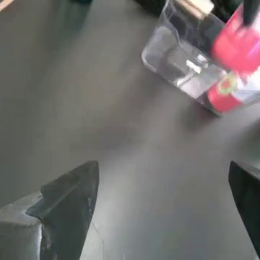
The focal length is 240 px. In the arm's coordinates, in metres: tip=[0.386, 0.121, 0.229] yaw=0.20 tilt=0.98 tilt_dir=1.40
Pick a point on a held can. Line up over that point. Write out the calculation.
Held can: pixel (247, 39)
Where the gripper would land: (61, 230)
Gap right in the picture ≈ 0.121 m
Gap up in the picture ≈ 0.173 m
Picture right, in the arm's axes = (cos(yaw), sin(yaw)) = (cos(0.20), sin(0.20)) = (0.980, 0.199)
Picture up, in the arm's axes = (-sin(yaw), cos(yaw)) = (-0.199, 0.980)
Move = gap right × picture right + gap up × picture up = 0.121 × (0.980, 0.199) + 0.173 × (-0.199, 0.980) = (0.084, 0.194) m
Target = tip + move = (0.386, 0.121) + (0.084, 0.194) = (0.470, 0.315) m
Distance to move = √(0.084² + 0.194²) = 0.211 m
Lined up before the move (within 0.02 m)? 0.211 ≥ 0.02, so no
